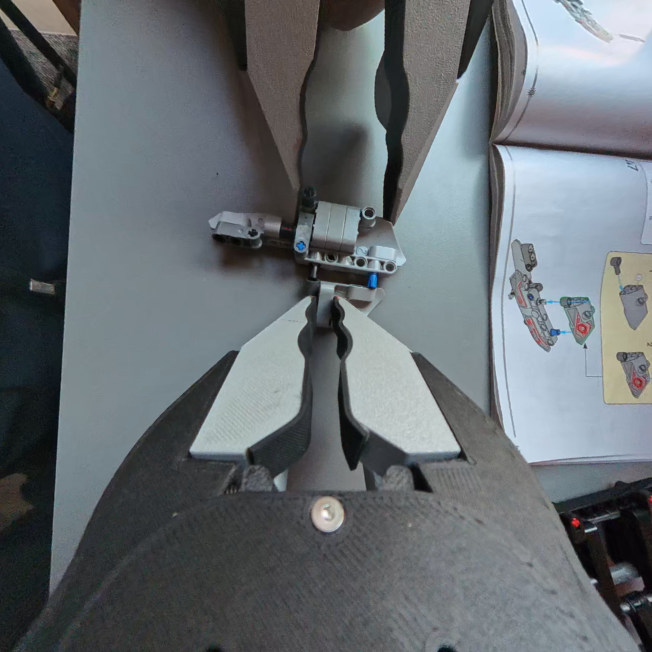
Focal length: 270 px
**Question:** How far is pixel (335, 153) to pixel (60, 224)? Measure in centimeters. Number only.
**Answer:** 18.8

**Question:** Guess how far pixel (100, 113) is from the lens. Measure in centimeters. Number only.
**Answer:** 14.8

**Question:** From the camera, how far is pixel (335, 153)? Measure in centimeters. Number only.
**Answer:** 16.1

